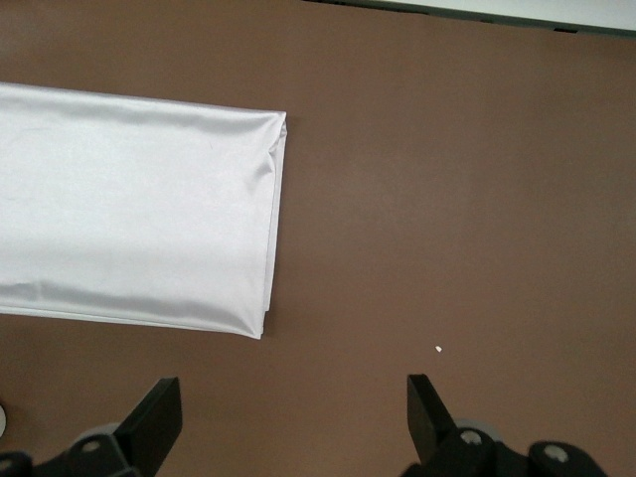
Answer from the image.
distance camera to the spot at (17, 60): 58.4 centimetres
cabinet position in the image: can't see any cabinet
